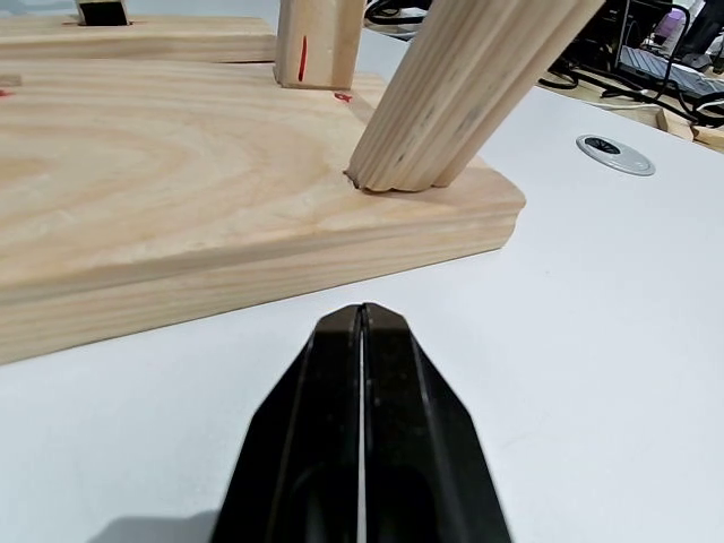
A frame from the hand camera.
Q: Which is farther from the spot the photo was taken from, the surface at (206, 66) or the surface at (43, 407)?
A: the surface at (206, 66)
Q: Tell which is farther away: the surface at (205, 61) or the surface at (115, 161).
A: the surface at (205, 61)
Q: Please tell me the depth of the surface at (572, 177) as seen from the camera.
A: 223 millimeters
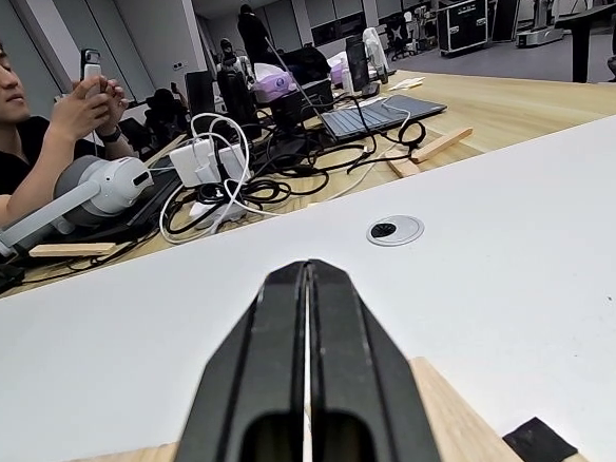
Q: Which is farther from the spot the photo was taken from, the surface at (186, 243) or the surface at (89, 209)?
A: the surface at (89, 209)
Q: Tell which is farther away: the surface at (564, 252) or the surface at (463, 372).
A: the surface at (564, 252)
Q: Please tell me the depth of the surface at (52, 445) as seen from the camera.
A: 219 millimeters
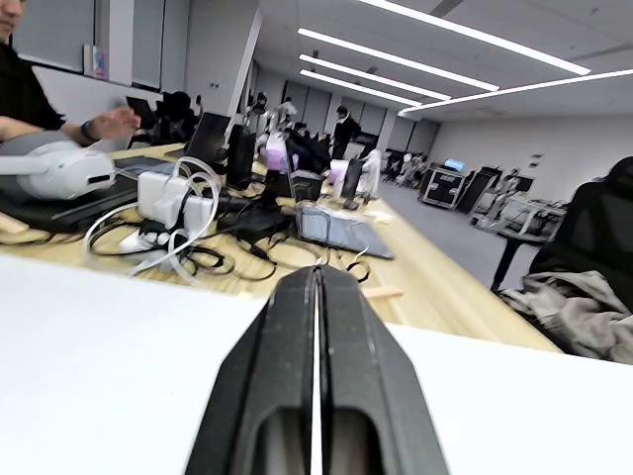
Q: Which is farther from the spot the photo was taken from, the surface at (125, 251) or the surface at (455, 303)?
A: the surface at (455, 303)
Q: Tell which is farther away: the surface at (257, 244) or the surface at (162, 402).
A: the surface at (257, 244)
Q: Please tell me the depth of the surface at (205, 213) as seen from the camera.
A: 530 millimeters
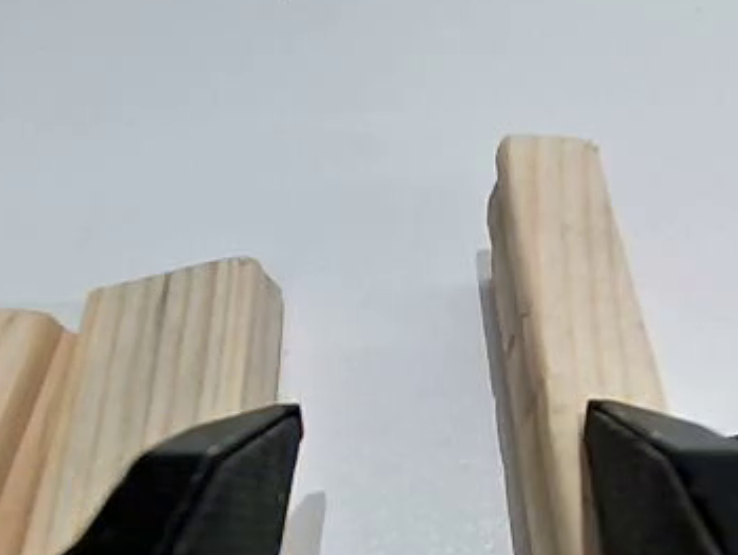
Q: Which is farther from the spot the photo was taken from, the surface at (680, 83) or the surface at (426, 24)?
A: the surface at (426, 24)
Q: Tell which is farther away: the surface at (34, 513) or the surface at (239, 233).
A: the surface at (239, 233)
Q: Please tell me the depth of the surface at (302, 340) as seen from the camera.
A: 159 millimeters
